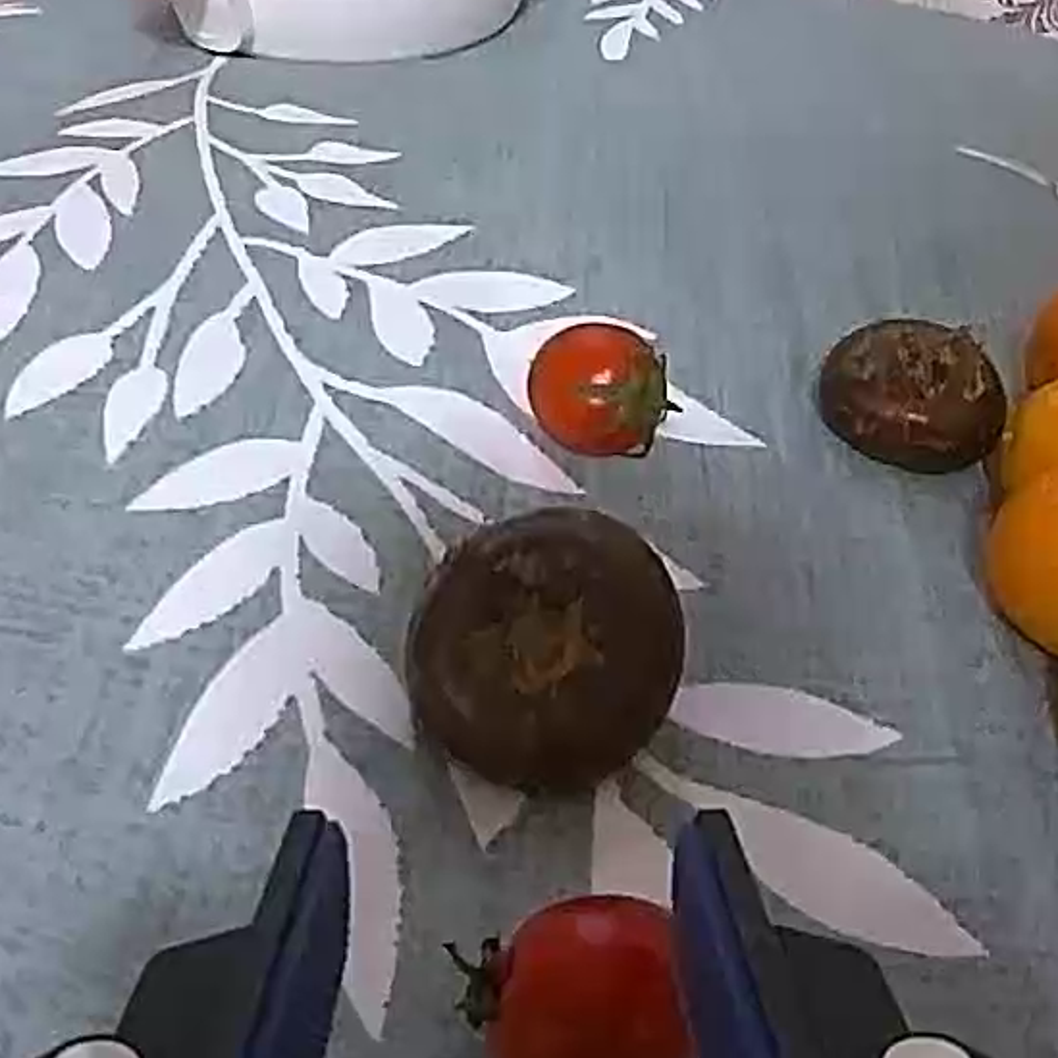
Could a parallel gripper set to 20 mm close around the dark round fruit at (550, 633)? Nope
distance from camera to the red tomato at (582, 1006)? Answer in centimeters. 12.9
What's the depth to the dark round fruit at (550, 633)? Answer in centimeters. 17.2
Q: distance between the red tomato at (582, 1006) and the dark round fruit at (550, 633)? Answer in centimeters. 5.9
